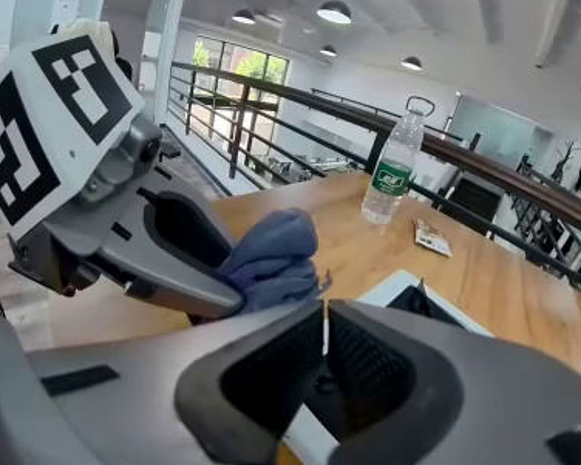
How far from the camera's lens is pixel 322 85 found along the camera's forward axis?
6.17 m

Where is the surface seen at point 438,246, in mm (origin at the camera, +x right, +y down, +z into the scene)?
(361, 47, 515)

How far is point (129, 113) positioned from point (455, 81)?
6.25 metres

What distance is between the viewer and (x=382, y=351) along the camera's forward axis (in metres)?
0.08

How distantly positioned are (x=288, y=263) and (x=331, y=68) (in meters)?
7.43

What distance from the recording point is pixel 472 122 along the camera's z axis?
4.14m

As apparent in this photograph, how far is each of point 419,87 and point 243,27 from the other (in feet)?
14.98

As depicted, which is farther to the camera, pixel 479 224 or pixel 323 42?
pixel 323 42

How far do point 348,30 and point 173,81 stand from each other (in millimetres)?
4914

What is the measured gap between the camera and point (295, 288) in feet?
0.58

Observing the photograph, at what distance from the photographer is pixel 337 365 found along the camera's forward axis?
4.07 inches

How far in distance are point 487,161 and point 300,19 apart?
6113mm

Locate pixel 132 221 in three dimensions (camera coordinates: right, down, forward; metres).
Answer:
(-0.090, -0.003, 0.125)

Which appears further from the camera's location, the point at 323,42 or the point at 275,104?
the point at 275,104

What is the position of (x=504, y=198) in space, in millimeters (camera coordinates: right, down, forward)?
(4645, -546, 3811)

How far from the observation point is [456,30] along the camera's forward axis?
2920 mm

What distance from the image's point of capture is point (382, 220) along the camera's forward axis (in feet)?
1.89

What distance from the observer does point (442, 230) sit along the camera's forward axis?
61.6 cm

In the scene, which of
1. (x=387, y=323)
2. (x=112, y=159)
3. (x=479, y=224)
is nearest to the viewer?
(x=387, y=323)

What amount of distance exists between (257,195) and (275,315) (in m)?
0.51

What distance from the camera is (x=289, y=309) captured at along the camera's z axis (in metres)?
0.10

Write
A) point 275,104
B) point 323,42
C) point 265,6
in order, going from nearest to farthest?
point 265,6 < point 323,42 < point 275,104

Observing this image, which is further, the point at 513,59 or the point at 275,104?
the point at 275,104
